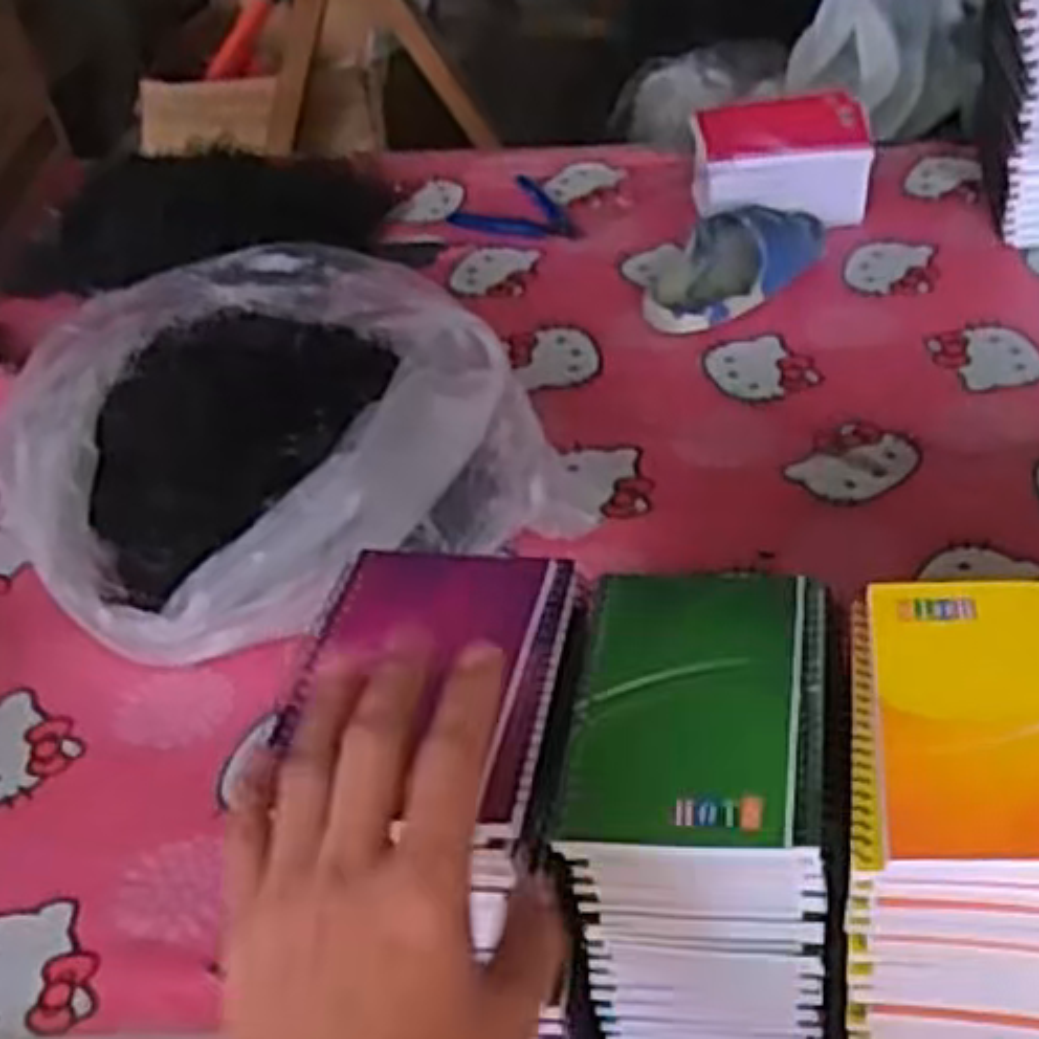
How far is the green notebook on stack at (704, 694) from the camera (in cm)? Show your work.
Endpoints: (687, 574), (687, 847)
Actual span ≈ 9.9 cm
Span in the image = 847 − 574 = 273 px
Focal length ≈ 1400 px
Distance = focal length × actual span ÷ span in the image = 1400 × 9.9 ÷ 273 = 50.8 cm
